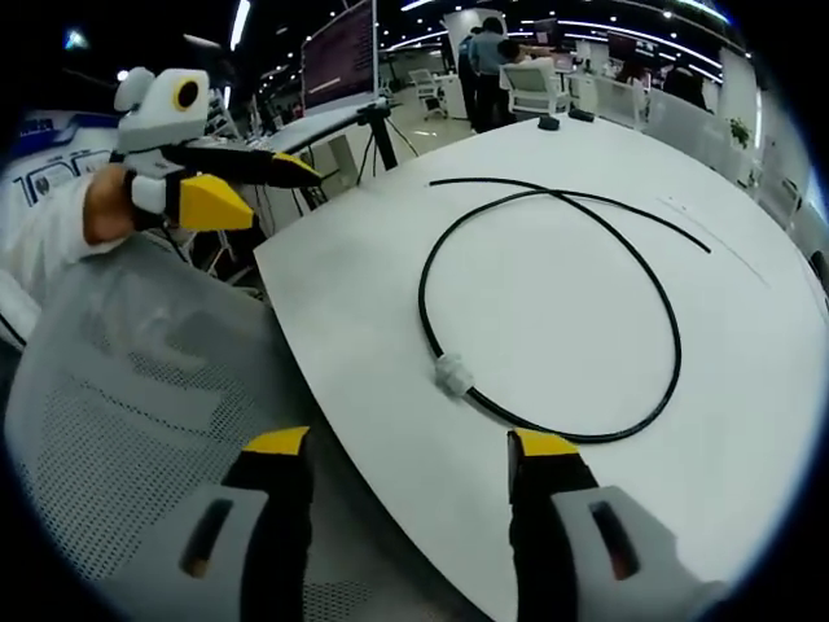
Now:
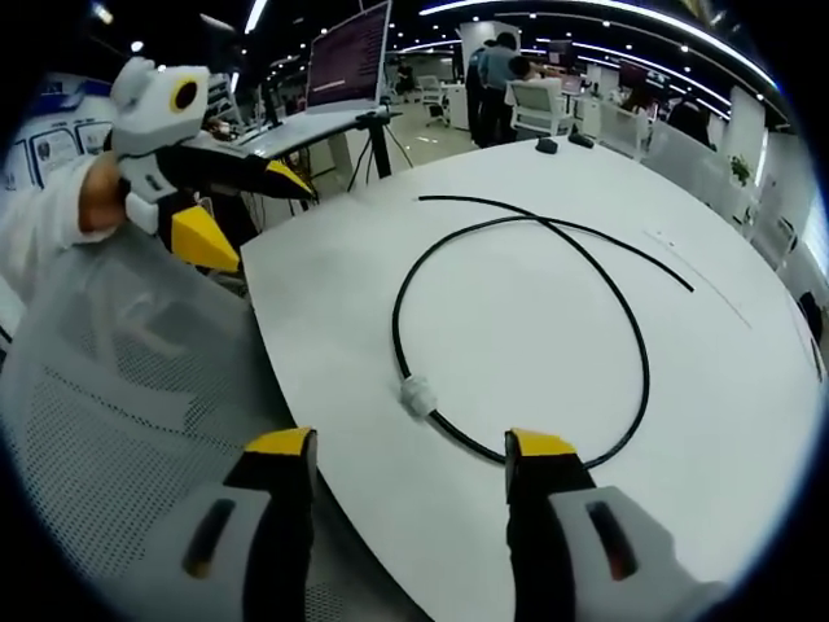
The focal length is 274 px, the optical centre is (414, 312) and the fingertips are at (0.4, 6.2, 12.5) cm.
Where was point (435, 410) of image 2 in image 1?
[472, 387]
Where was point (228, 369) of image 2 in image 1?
[252, 369]
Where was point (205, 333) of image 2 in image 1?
[226, 337]
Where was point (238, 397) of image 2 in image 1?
[264, 395]
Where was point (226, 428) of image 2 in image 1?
[252, 427]
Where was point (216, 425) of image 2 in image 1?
[243, 425]
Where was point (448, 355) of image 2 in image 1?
[480, 330]
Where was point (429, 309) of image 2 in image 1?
[455, 286]
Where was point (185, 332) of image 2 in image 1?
[206, 338]
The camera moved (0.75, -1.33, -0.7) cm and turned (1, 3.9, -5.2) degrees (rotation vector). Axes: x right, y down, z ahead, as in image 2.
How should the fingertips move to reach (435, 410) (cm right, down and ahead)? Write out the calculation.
Same point in image 1: (472, 387)
Lens distortion: too large to triangulate
Depth ≈ 20.2 cm
Right of the camera ≈ 1.6 cm
Down from the camera ≈ 7.6 cm
Offset = (right, down, depth) - fingertips = (1.6, 7.6, 20.2) - (0.4, 6.2, 12.5) = (1.2, 1.4, 7.7) cm
Would closing now pinch that exact spot? no
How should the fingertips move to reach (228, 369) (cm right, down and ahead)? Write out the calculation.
Same point in image 1: (252, 369)
Lens distortion: too large to triangulate
Depth ≈ 21.4 cm
Right of the camera ≈ -17.8 cm
Down from the camera ≈ 5.5 cm
Offset = (right, down, depth) - fingertips = (-17.8, 5.5, 21.4) - (0.4, 6.2, 12.5) = (-18.2, -0.7, 8.9) cm
Would closing now pinch that exact spot? no
